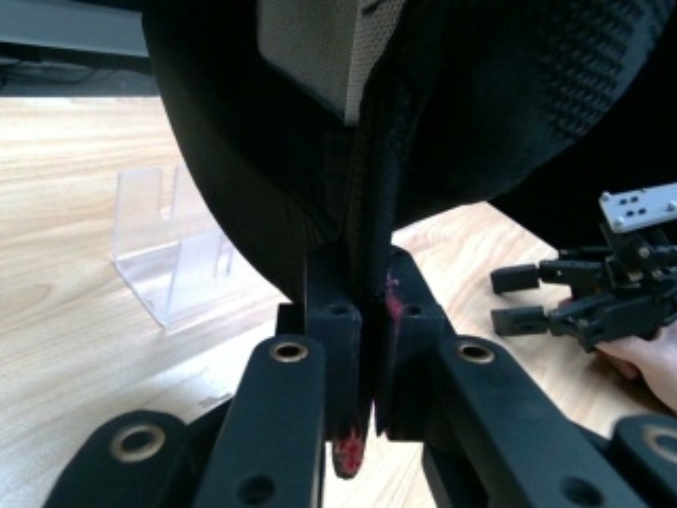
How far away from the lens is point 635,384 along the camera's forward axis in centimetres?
40.7

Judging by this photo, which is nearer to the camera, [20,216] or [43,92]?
[20,216]

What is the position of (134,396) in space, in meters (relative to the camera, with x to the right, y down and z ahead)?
(-0.105, 0.073, 0.229)

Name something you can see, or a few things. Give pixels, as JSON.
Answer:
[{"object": "clear acrylic stand", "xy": [168, 252]}]

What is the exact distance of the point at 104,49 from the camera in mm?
1636

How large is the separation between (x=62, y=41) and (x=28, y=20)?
12.0cm

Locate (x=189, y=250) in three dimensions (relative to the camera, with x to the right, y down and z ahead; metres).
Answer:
(-0.079, -0.002, 0.239)

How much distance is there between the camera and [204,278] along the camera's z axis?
266 millimetres

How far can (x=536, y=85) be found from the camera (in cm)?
7.0

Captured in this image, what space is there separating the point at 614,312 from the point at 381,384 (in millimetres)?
315

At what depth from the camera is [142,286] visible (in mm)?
284

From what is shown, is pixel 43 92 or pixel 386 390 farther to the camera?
pixel 43 92

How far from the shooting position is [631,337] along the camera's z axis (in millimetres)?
362

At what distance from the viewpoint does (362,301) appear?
8.7 cm

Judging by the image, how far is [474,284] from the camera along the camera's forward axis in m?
0.44

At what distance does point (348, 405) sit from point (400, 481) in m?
0.20

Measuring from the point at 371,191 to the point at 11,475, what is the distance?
20.3 centimetres

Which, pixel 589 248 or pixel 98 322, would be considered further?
pixel 589 248
